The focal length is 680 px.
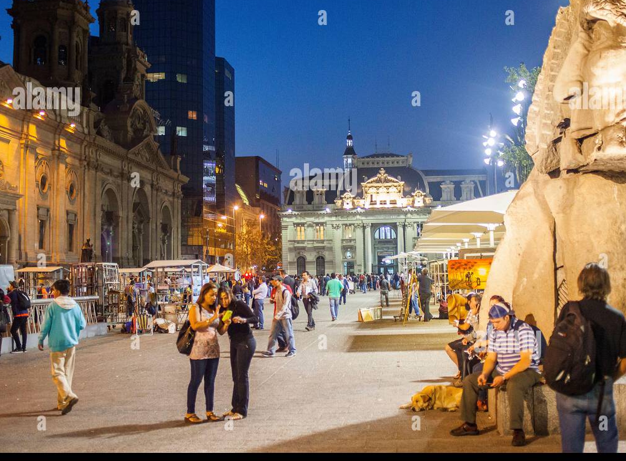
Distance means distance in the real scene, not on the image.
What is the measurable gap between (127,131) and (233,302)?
5447 centimetres

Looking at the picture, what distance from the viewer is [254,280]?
28133 millimetres

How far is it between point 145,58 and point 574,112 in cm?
6873

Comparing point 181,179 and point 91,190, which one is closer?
point 91,190

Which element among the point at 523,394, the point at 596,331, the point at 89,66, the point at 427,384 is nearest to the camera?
the point at 596,331

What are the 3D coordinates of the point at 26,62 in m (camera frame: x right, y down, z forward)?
(-22.83, -13.44, 54.03)

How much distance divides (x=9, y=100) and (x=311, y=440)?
3570cm

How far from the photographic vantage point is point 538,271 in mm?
7441

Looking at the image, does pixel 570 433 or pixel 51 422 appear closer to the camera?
pixel 570 433

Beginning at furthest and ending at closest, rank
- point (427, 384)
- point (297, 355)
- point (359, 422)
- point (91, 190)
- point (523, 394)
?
point (91, 190), point (297, 355), point (427, 384), point (359, 422), point (523, 394)

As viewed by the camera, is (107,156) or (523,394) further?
(107,156)

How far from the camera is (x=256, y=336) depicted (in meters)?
20.3

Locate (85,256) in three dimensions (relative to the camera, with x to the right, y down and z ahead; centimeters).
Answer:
(-1331, 149, 4002)

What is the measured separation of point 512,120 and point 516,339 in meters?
24.5

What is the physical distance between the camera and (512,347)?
6.55 m

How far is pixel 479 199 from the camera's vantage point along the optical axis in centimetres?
1478

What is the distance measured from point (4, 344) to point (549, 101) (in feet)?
49.0

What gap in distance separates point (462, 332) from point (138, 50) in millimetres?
65305

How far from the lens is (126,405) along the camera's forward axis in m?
9.21

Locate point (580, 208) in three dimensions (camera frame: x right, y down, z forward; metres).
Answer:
(2.80, -0.23, 7.04)

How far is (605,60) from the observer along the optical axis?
252 inches

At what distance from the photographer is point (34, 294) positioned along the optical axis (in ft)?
78.6

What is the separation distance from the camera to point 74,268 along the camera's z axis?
2792 centimetres
